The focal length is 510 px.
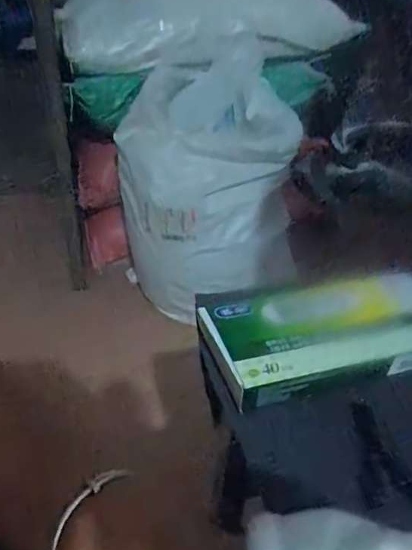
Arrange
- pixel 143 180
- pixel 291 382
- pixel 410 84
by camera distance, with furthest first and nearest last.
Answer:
pixel 410 84
pixel 143 180
pixel 291 382

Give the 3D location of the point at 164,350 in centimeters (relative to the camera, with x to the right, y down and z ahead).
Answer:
(-9.3, 16.7, 111.4)

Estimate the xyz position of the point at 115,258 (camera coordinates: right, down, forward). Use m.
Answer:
(-0.239, -0.042, 1.330)

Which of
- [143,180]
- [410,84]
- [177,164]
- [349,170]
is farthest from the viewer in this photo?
[349,170]

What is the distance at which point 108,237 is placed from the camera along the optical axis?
4.304 ft

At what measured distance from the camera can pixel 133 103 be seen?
1.082 meters

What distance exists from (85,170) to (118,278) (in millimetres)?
271

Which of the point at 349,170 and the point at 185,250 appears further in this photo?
the point at 349,170

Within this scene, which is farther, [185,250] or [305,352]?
[185,250]

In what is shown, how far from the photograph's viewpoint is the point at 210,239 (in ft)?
3.439

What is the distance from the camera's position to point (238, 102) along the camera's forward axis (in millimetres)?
1120

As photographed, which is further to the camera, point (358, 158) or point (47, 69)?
point (358, 158)

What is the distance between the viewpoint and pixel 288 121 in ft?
3.585

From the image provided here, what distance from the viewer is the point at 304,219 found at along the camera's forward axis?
162.0 cm

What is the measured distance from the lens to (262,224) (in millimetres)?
1090

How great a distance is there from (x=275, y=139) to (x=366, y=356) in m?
0.790

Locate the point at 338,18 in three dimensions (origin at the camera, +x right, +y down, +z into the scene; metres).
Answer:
(0.294, -0.572, 1.206)

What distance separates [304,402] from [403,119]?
1.287 meters

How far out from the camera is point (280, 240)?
1177 mm

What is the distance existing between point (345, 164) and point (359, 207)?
17.1 centimetres

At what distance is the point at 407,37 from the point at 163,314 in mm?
870

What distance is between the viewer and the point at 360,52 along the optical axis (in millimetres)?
1244

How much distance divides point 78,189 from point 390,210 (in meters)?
0.961
